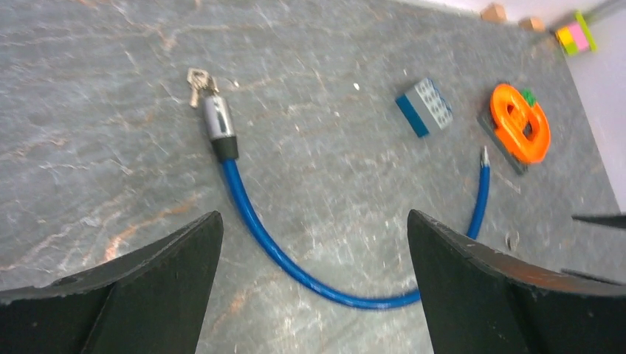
<question>How far from the camera would you say point (22, 240) is?</question>
<answer>23 cm.</answer>
<question>What is the depth value of point (463, 271)?</question>
<answer>9 cm.</answer>
<question>how far away is point (80, 331) from the camera in this shot</question>
<answer>6 cm.</answer>
<question>Depth reading at point (454, 141)?</question>
<answer>48 cm.</answer>
<question>Depth reading at point (529, 200)?</question>
<answer>54 cm.</answer>
<question>I'm wondering how far point (238, 56) is from point (80, 331).</question>
<answer>33 cm.</answer>
